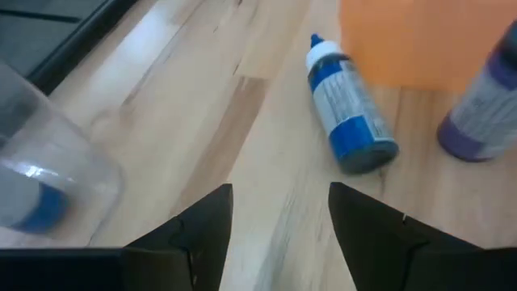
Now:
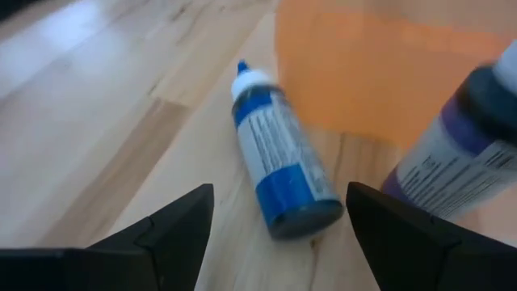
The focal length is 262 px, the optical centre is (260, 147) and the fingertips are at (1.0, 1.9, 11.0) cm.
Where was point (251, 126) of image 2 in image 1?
[325, 89]
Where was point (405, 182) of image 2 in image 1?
[457, 120]
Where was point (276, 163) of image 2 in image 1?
[345, 116]
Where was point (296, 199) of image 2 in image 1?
[359, 141]
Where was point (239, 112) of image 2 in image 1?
[314, 80]
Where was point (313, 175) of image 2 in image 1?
[373, 123]
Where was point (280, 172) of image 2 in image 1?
[347, 122]
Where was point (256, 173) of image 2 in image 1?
[330, 125]
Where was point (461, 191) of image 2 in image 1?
[504, 120]
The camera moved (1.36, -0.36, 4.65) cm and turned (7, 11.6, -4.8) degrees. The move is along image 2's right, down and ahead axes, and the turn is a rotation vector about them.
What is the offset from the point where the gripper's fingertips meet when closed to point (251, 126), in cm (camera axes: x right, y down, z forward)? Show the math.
In image 1: (325, 89)
Lens distortion: small
Without the rotation = (325, 89) rotated by (-7, -11.6, 4.8) degrees = (273, 126)
Parallax in x = 273 − 251 = 22 px
Pixels from centre = 273 − 260 = 13 px
Depth = (focal length × move right − pixels from centre × move ahead) ÷ parallax = (262 × 1.36 − 13 × 4.65) ÷ 22 = (356.32 − 60.45) ÷ 22 = 295.87 ÷ 22 = 13.4 cm
Right of the camera = (x − centre x) × depth ÷ focal length = (251 − 260) × 13.4 ÷ 262 = -0.5 cm
Down from the camera = (y − centre y) × depth ÷ focal length = (126 − 147) × 13.4 ÷ 262 = -1.1 cm
Offset = (right, down, depth) − fingertips = (-0.5, -1.1, 13.4) − (1.0, 1.9, 11.0) = (-1.5, -3.0, 2.4) cm
Between the fingers? no
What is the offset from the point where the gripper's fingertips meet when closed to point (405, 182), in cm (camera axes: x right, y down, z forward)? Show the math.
In image 1: (457, 120)
Lens distortion: small, but there's too little parallax to triangulate reliably
Depth by eye ≈ 11.8 cm
Right of the camera = (x − centre x) × depth ÷ focal length = (405 − 260) × 11.8 ÷ 262 = 6.5 cm
Down from the camera = (y − centre y) × depth ÷ focal length = (182 − 147) × 11.8 ÷ 262 = 1.6 cm
Offset = (right, down, depth) − fingertips = (6.5, 1.6, 11.8) − (1.0, 1.9, 11.0) = (5.5, -0.3, 0.8) cm
Between the fingers? no
